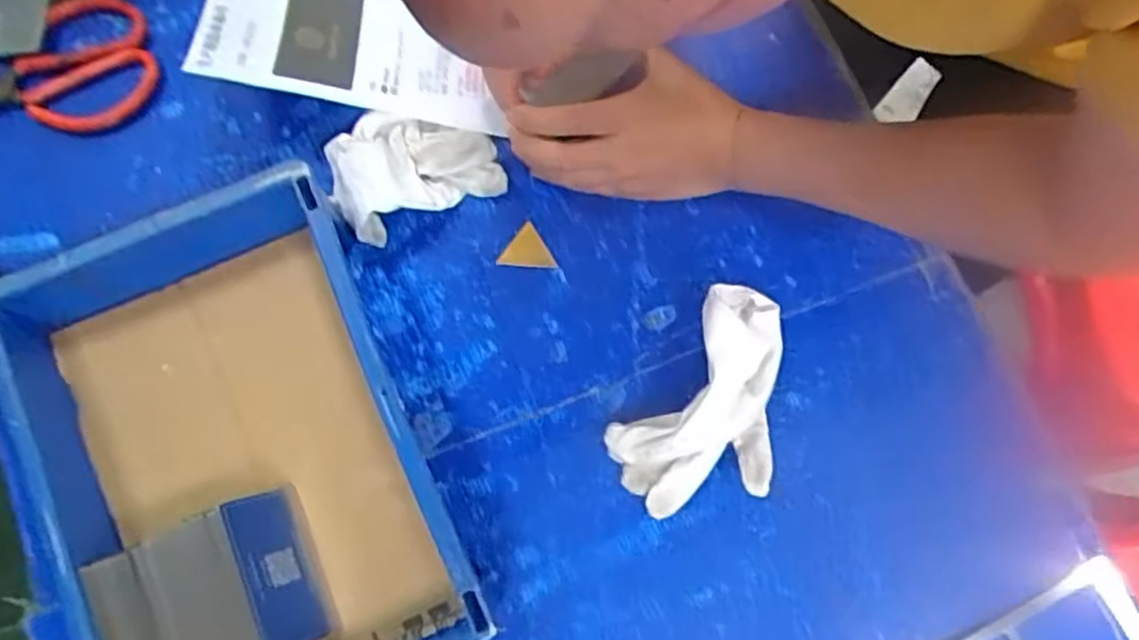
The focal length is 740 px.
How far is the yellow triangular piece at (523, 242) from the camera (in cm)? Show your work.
Edge pixels: (496, 261), (556, 261)
True size ≈ 4.1 cm
Size in pixels = 556 - 496 = 60 px
Depth = focal length · true size / size in pixels = 740 · 4.1 / 60 = 50.6 cm
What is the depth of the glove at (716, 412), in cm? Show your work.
Edge pixels: (748, 286), (748, 493)
True size ≈ 12.8 cm
Size in pixels = 493 - 286 = 207 px
Depth = focal length · true size / size in pixels = 740 · 12.8 / 207 = 45.8 cm
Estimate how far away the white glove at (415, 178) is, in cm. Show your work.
Edge pixels: (335, 206), (490, 137)
True size ≈ 11.3 cm
Size in pixels = √((490 - 335)² + (206 - 137)²) = 170 px
Depth = focal length · true size / size in pixels = 740 · 11.3 / 170 = 49.2 cm
